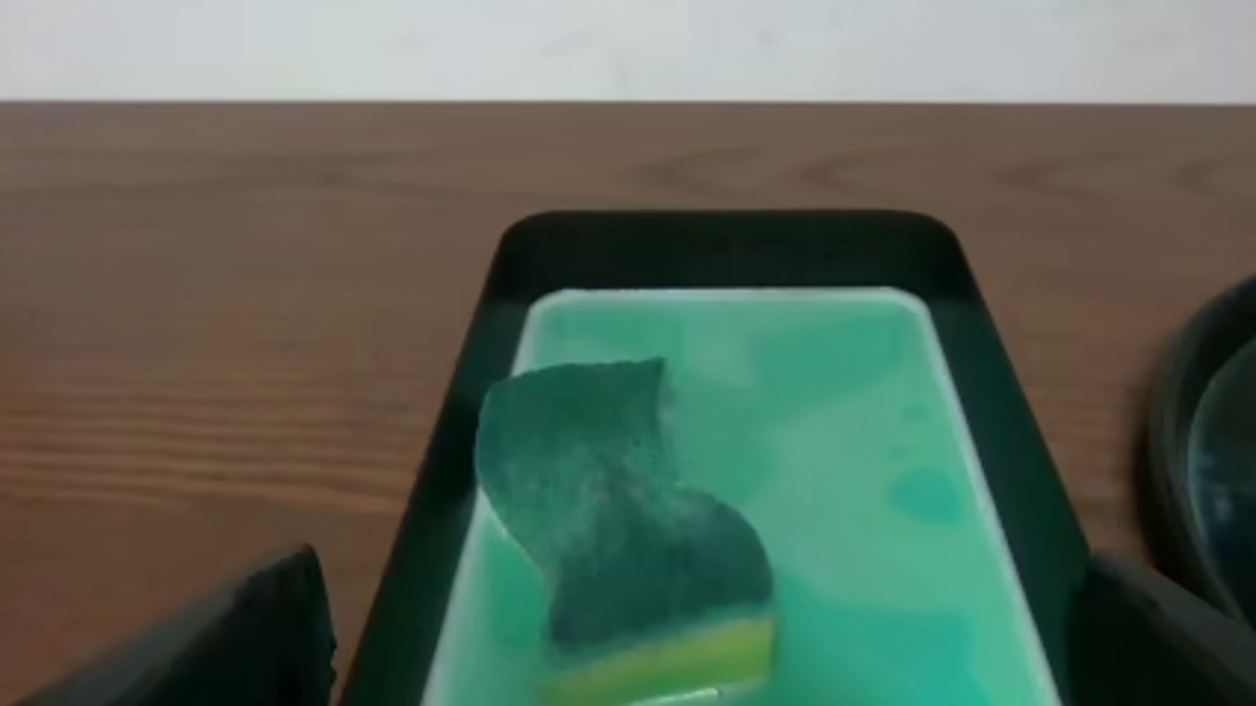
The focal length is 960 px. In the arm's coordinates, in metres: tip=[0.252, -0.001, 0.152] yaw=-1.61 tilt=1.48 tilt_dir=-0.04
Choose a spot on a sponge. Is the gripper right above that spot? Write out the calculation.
Sponge: at (642, 547)
Spot straight below the gripper: below the picture
Offset right in the picture ≈ -0.015 m
Offset up in the picture ≈ 0.120 m
Picture right, in the arm's axes = (cos(yaw), sin(yaw)) = (cos(-1.61), sin(-1.61)) = (-0.039, -0.999)
Picture up, in the arm's axes = (-sin(yaw), cos(yaw)) = (0.999, -0.039)
Move = offset right × picture right + offset up × picture up = -0.015 × (-0.039, -0.999) + 0.120 × (0.999, -0.039) = (0.120, 0.010) m
New position = tip + move = (0.252, -0.001) + (0.120, 0.010) = (0.372, 0.009) m
Distance to move = √(0.120² + 0.010²) = 0.120 m
Lined up (within 0.02 m)? 0.120 ≥ 0.02, so no
